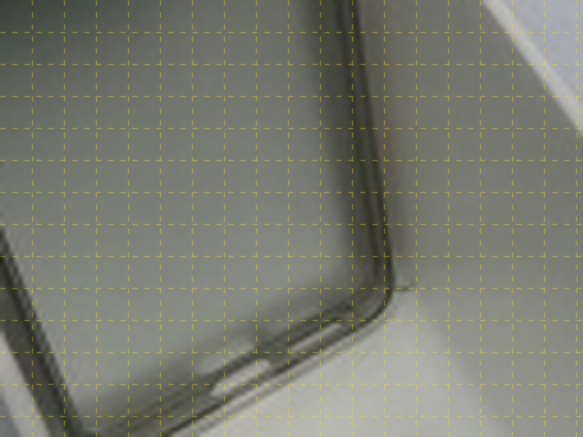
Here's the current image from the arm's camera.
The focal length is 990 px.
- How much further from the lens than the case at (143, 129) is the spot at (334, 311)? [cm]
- 4.8 cm
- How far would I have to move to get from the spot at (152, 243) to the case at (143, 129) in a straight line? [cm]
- 2.6 cm
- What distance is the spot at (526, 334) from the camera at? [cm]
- 19.2 cm
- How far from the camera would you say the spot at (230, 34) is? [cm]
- 18.5 cm
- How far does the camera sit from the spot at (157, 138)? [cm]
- 18.7 cm
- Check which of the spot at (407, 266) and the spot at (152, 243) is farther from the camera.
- the spot at (407, 266)
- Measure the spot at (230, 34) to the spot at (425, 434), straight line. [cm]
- 10.0 cm
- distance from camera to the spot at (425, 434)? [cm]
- 22.3 cm
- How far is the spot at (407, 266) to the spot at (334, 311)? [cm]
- 2.0 cm
